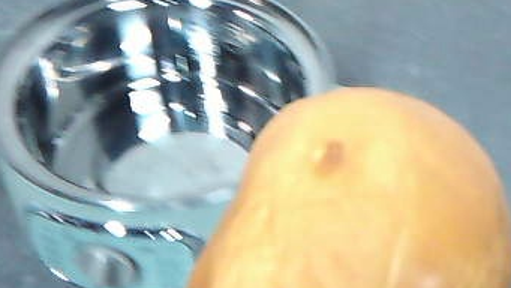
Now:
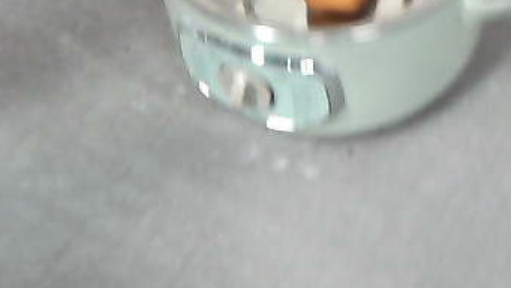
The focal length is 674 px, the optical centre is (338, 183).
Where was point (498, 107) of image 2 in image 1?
hidden
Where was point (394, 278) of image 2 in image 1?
out of view
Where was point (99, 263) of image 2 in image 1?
out of view
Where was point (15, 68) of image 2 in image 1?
out of view
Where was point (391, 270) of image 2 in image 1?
out of view
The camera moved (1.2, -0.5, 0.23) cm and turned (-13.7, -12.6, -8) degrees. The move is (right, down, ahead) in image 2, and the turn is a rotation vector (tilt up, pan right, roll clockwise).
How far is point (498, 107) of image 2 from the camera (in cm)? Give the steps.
In image 1: hidden, so can't triangulate
Estimated depth ≈ 53.7 cm
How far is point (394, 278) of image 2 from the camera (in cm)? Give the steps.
In image 1: out of view, so can't triangulate
Estimated depth ≈ 47.8 cm
